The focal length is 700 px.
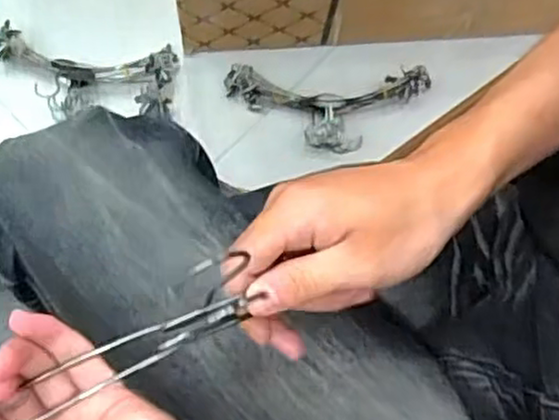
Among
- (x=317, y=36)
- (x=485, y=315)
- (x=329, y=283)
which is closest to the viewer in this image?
(x=329, y=283)

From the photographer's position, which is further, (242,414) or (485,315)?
(485,315)

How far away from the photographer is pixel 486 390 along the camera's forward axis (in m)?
0.442

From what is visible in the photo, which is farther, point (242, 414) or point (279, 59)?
point (279, 59)

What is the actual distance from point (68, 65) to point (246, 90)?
0.887ft

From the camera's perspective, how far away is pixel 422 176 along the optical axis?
1.217ft

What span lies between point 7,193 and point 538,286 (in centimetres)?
34.9

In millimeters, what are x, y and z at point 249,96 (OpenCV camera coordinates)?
(-46, -172, 1049)

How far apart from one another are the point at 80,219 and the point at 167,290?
73mm

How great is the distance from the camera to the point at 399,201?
1.175ft

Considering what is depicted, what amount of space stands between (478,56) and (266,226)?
84.9cm

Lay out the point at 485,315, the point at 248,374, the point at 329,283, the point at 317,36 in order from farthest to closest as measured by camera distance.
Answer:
the point at 317,36 → the point at 485,315 → the point at 248,374 → the point at 329,283

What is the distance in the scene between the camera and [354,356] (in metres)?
0.426

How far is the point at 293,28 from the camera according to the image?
1.024m

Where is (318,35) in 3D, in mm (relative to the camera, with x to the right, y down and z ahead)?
(59, -265, 1055)

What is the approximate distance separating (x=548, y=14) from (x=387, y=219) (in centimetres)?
81.8

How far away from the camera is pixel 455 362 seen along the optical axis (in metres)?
0.453

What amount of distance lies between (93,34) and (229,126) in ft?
0.967

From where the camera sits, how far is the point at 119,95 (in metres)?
1.023

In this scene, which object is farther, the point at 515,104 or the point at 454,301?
the point at 454,301

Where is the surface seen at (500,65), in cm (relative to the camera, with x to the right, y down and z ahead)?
(34.1, -22.5, 110.3)

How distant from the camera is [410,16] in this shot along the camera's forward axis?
1.017 metres

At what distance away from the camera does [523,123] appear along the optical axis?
0.383 metres
